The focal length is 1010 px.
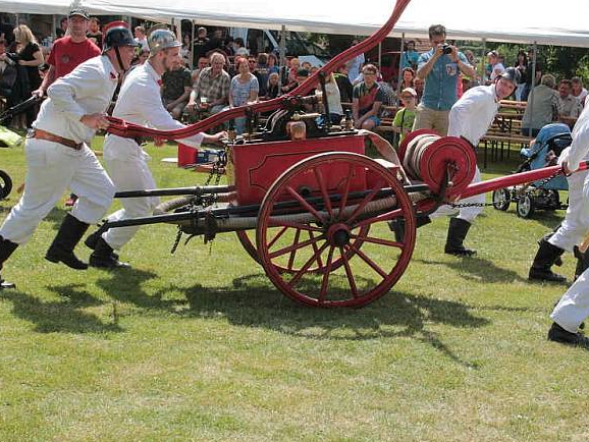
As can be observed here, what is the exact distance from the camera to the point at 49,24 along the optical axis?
3130 centimetres

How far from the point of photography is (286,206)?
683 centimetres

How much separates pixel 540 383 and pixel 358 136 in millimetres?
2240

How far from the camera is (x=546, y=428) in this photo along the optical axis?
16.7 feet

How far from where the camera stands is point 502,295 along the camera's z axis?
25.7ft

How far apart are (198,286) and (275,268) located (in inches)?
40.6

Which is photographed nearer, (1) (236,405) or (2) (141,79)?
(1) (236,405)

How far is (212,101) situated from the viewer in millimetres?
17471

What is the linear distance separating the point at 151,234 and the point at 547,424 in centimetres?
538

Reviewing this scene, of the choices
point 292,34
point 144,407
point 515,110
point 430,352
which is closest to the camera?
point 144,407

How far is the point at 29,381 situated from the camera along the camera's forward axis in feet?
17.9

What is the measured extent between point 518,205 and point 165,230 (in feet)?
14.2

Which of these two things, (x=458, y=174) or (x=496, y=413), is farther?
(x=458, y=174)

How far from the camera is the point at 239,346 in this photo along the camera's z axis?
6228 millimetres

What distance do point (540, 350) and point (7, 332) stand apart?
131 inches

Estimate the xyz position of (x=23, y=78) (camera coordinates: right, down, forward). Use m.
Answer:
(-4.78, -2.51, 17.99)

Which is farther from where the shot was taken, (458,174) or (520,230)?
(520,230)

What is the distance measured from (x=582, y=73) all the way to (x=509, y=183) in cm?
2932

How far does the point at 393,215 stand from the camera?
7.02 metres

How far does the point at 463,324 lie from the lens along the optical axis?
22.7 ft

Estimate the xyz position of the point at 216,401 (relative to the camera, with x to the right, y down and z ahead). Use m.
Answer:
(-0.40, 0.94, 5.27)

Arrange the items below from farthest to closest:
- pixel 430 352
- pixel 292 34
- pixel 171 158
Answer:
pixel 292 34 → pixel 171 158 → pixel 430 352

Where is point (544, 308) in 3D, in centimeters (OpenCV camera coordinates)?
(186, 65, 745)
